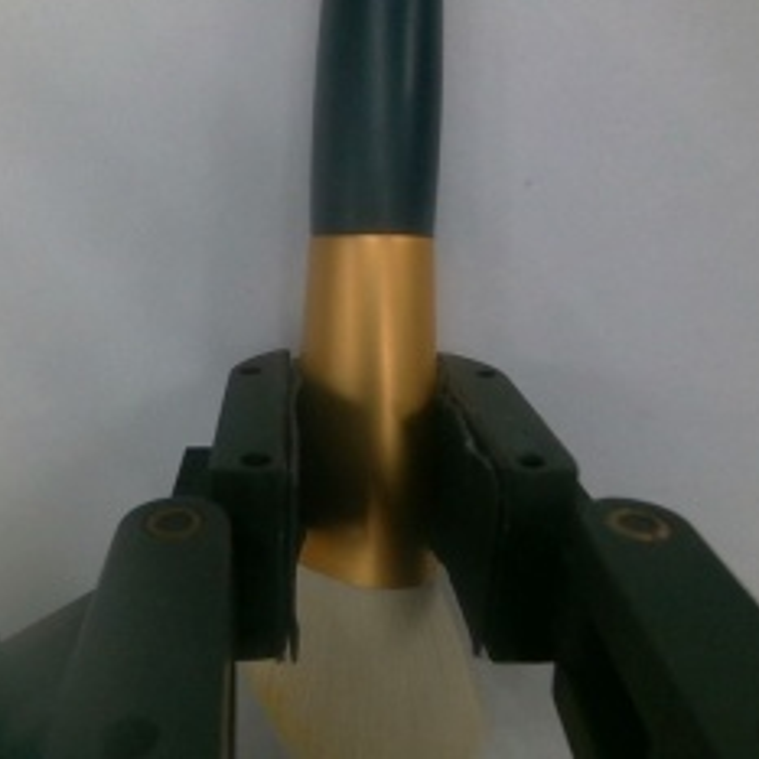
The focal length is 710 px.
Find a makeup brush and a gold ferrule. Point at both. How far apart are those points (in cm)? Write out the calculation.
Makeup brush: pixel (372, 695), depth ~ 8.1 cm
Gold ferrule: pixel (369, 366), depth ~ 8.2 cm
Gap across the image ~ 3.8 cm
Depth gap = 8.2 - 8.1 = 0.1 cm
Distance = sqrt(gap across the image**2 + depth gap**2) = sqrt(3.8**2 + 0.1**2) = 3.8 cm
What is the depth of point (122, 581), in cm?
5.9
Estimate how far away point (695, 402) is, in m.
0.106
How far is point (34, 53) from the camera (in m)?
0.103
